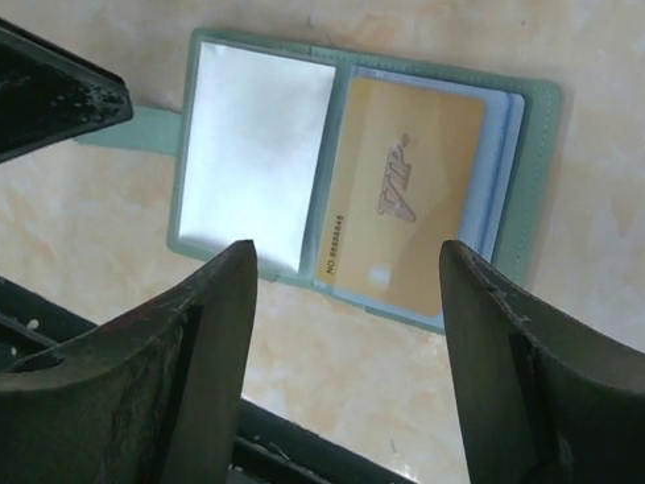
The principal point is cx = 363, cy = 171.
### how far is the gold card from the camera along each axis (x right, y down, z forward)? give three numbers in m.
(0.018, -0.017, 0.220)

